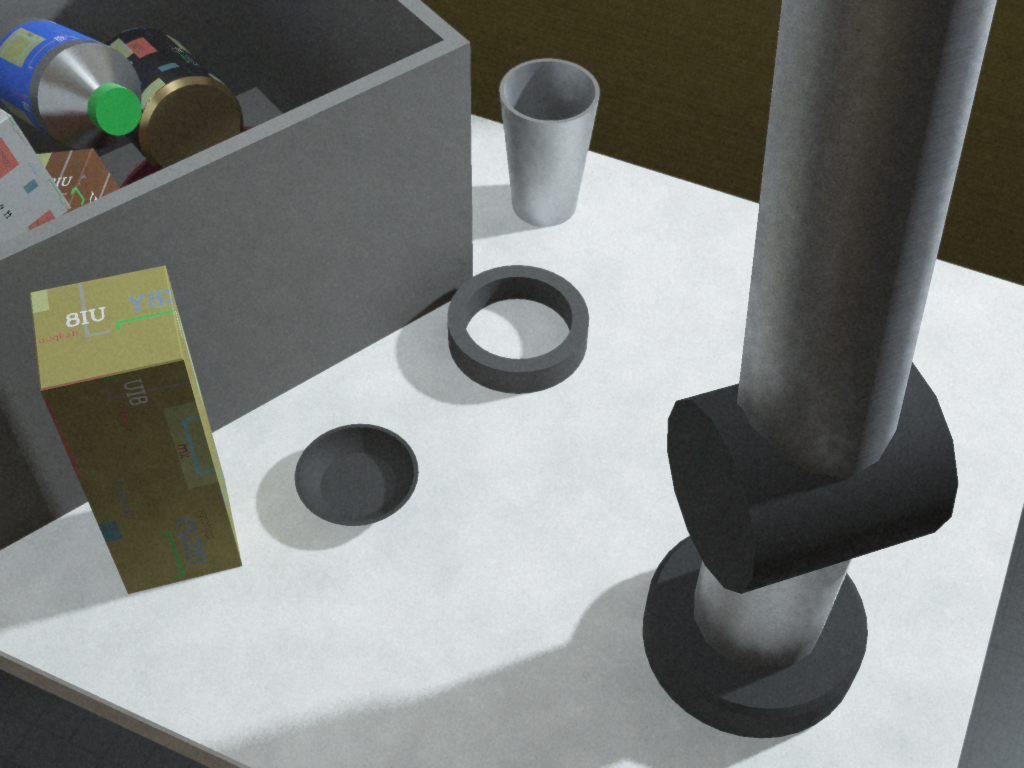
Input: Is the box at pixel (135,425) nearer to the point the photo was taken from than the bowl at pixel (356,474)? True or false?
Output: true
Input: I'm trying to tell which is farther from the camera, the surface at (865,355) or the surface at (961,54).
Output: surface at (865,355)
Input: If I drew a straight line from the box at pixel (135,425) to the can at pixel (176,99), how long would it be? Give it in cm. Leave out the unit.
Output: 28.3
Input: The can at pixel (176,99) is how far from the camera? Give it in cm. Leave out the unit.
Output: 87.8
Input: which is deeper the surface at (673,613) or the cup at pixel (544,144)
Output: cup at pixel (544,144)
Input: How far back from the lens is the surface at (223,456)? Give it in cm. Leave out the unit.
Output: 87.5
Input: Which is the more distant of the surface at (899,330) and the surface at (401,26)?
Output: surface at (401,26)
